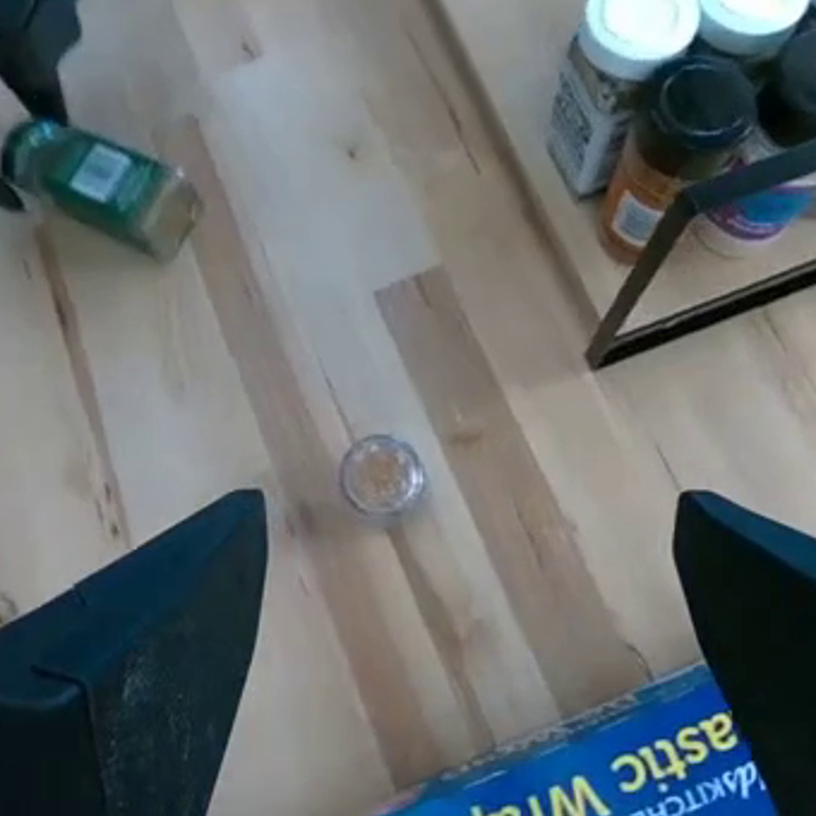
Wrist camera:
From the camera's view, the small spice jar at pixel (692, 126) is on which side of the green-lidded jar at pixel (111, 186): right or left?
right
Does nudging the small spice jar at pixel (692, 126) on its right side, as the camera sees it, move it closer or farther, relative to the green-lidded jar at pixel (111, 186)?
closer
